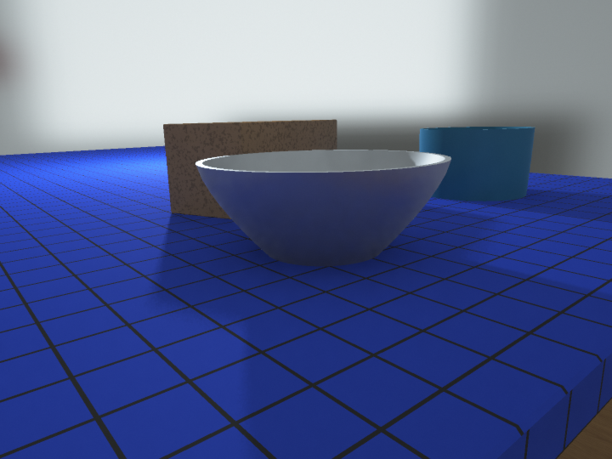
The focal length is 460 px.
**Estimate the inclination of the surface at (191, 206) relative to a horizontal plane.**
90°

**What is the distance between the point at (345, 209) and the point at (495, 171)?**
321 mm

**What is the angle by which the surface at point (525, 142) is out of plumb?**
2°

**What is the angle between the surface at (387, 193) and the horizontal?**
63°

